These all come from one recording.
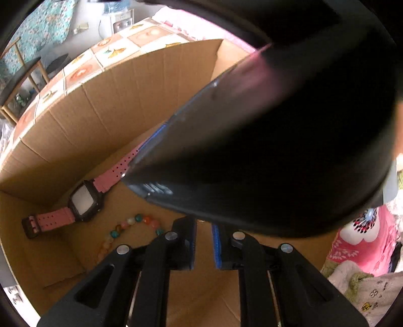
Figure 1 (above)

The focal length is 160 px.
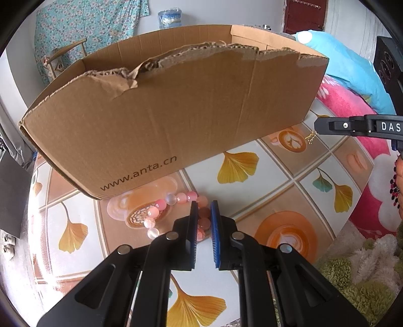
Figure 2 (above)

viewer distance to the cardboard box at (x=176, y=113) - 9.8 cm
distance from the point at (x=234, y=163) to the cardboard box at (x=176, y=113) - 8.3 cm
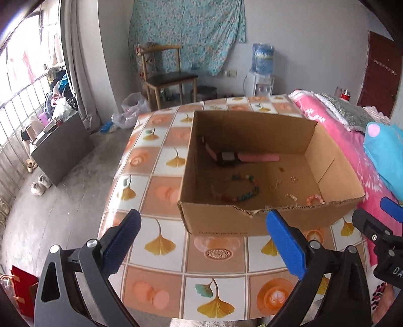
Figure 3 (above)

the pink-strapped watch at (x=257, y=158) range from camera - 35.9 cm
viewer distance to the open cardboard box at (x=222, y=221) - 18.9 cm
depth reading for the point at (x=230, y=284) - 18.5 cm
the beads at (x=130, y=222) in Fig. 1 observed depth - 15.8 cm
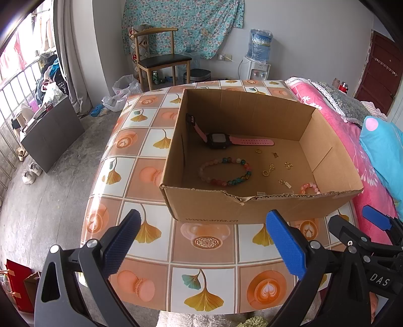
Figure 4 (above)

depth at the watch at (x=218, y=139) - 32.2 cm
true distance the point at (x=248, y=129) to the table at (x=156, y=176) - 22.9 cm
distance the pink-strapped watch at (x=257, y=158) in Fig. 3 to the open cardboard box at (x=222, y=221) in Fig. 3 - 22.2 cm
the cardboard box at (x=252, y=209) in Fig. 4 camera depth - 17.4 cm
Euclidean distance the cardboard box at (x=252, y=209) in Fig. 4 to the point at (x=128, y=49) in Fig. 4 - 206.5 cm
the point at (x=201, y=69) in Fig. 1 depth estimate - 18.3 cm
